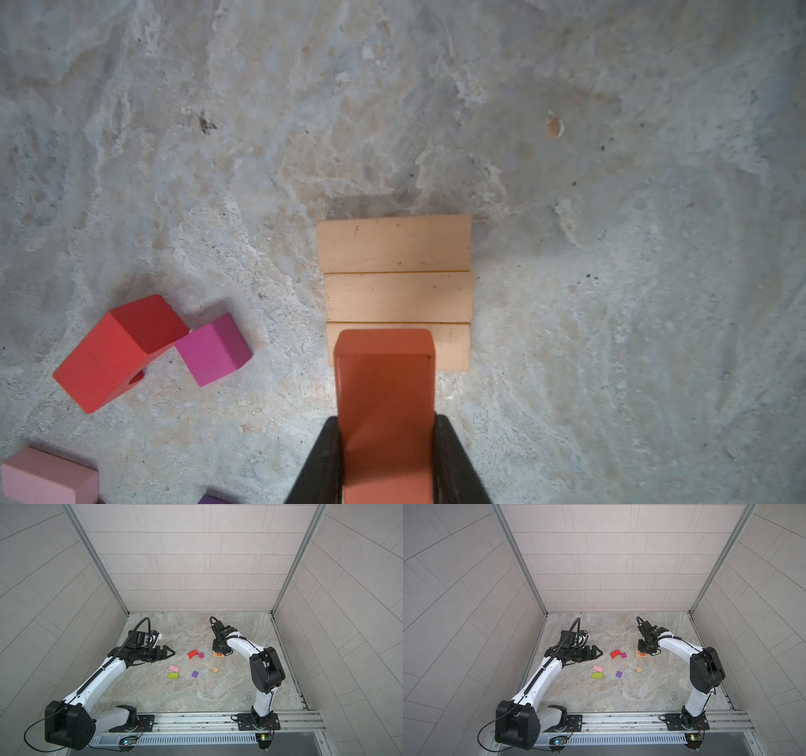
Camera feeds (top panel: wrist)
Compute the real length of the tan bars seen at column 397, row 270. A rough figure will do.
=> 8cm
